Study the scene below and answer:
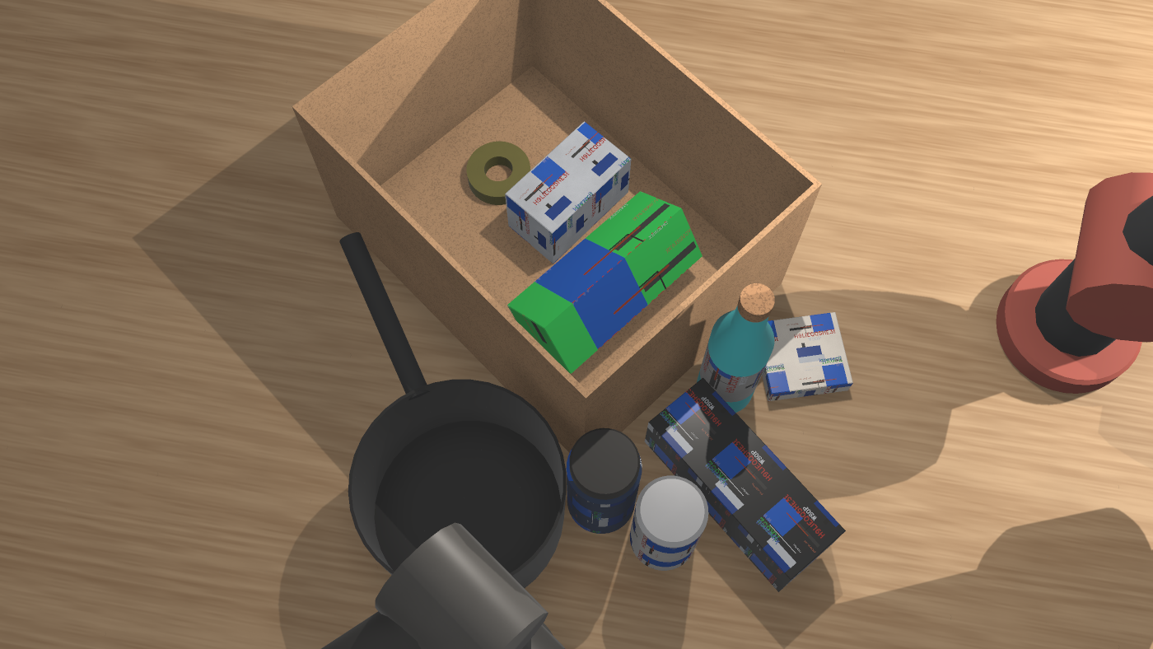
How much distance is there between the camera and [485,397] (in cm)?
111.1

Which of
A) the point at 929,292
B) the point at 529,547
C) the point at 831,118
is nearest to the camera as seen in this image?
the point at 529,547

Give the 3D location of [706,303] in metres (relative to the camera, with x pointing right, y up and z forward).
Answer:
(0.119, 0.019, 1.043)

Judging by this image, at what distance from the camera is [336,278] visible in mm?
1247

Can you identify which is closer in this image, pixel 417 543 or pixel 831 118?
pixel 417 543

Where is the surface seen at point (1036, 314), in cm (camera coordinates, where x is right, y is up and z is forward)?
(48.2, 1.1, 119.2)

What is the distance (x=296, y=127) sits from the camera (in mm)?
1320

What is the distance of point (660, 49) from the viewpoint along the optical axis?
109.8 cm

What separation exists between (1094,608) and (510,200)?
0.713m

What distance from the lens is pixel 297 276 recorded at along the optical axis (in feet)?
4.094

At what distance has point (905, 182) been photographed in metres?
1.294

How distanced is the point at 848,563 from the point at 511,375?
1.256ft

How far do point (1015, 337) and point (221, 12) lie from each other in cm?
99.0

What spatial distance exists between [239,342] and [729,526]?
551 mm

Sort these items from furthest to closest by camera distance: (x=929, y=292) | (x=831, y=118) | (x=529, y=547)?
(x=831, y=118), (x=929, y=292), (x=529, y=547)

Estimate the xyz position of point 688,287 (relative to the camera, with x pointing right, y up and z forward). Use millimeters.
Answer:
(122, 41, 1241)

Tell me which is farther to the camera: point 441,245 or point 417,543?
point 441,245

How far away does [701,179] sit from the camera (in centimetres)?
121.2

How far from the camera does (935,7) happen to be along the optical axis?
138.7 centimetres

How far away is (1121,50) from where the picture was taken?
1.364m

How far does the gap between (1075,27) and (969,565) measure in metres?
0.681

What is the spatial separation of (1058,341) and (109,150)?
3.491 ft
